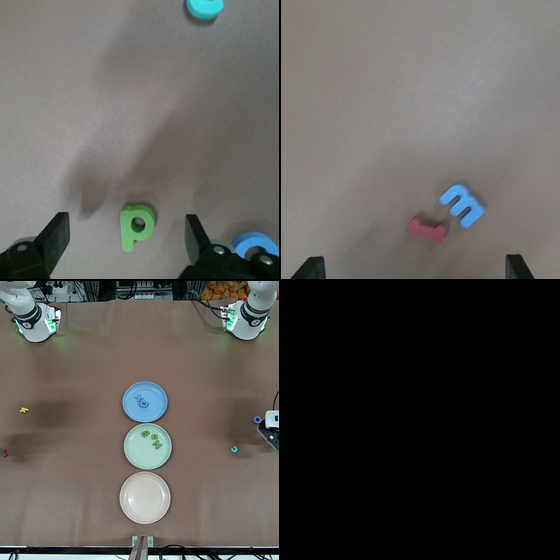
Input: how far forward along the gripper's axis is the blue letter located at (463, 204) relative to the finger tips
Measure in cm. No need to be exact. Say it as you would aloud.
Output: Ten centimetres
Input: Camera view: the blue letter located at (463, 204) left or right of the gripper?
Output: Right
